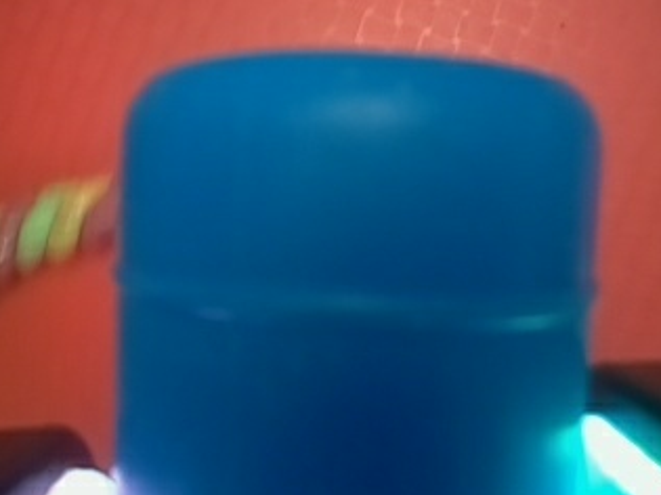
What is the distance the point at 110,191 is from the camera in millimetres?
180

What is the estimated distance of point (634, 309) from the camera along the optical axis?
19.0cm

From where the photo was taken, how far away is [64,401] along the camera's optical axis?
20.2 centimetres

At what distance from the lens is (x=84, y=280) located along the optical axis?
0.197 meters

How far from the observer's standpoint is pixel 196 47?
18.9cm

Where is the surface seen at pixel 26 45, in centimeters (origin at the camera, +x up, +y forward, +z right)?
(5.8, 19.2, -8.7)

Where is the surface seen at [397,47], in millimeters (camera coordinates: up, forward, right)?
(55, 187, 18)

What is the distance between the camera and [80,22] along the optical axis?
19.1 centimetres

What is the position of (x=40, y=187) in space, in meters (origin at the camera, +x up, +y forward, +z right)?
(0.017, 0.196, -0.083)

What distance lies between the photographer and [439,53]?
18.6cm

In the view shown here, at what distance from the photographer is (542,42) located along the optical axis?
0.601ft

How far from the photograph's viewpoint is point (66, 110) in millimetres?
193
